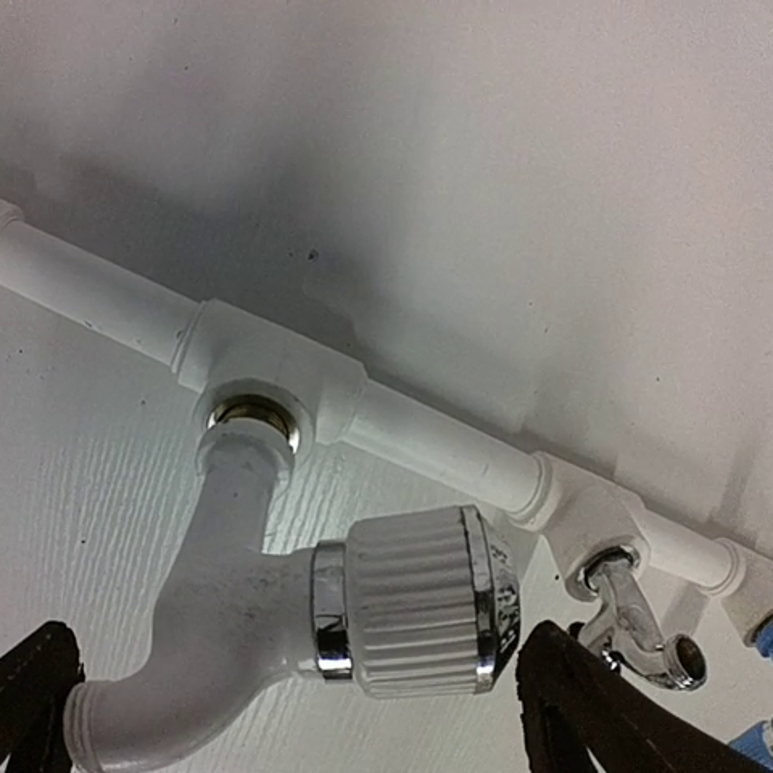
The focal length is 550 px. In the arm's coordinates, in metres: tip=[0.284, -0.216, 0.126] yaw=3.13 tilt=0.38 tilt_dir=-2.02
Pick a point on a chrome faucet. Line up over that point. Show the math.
Chrome faucet: pixel (620, 635)
Where the gripper would land: (306, 654)
Gap right in the picture ≈ 0.116 m
Gap up in the picture ≈ -0.044 m (as if seen from straight overhead; perspective puts the point's pixel above the landing spot)
Picture right, in the arm's axes = (cos(yaw), sin(yaw)) = (cos(3.13), sin(3.13)) = (-1.000, 0.012)
Picture up, in the arm's axes = (-sin(yaw), cos(yaw)) = (-0.012, -1.000)
Move = gap right * picture right + gap up * picture up = 0.116 * (-1.000, 0.012) + (-0.044) * (-0.012, -1.000) = (-0.115, 0.045) m
New position = tip + move = (0.284, -0.216) + (-0.115, 0.045) = (0.169, -0.171) m
Distance to move = sqrt((-0.115)^2 + 0.045^2) = 0.123 m
Lined up to begin with (within 0.02 m)? 0.123 >= 0.02, so no
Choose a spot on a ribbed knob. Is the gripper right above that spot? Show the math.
Ribbed knob: pixel (432, 586)
Where the gripper would land: (306, 654)
Gap right in the picture ≈ 0.020 m
Gap up in the picture ≈ 0.017 m
Picture right, in the arm's axes = (cos(yaw), sin(yaw)) = (cos(3.13), sin(3.13)) = (-1.000, 0.012)
Picture up, in the arm's axes = (-sin(yaw), cos(yaw)) = (-0.012, -1.000)
Move = gap right * picture right + gap up * picture up = 0.020 * (-1.000, 0.012) + 0.017 * (-0.012, -1.000) = (-0.020, -0.017) m
New position = tip + move = (0.284, -0.216) + (-0.020, -0.017) = (0.264, -0.233) m
Distance to move = sqrt((-0.020)^2 + (-0.017)^2) = 0.026 m
Lined up (within 0.02 m)? 0.026 >= 0.02, so no
